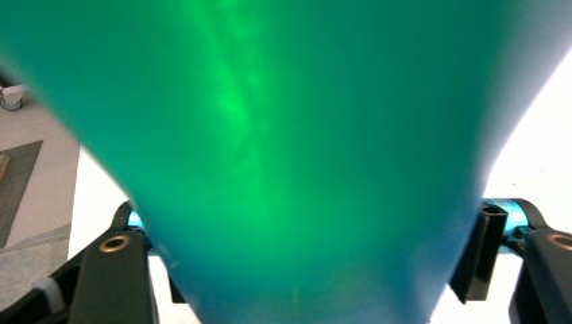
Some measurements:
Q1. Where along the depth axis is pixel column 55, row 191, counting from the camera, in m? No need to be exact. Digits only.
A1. 1.2

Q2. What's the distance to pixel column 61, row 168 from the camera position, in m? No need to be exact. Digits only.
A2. 1.3

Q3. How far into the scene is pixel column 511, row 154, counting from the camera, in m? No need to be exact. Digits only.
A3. 0.2

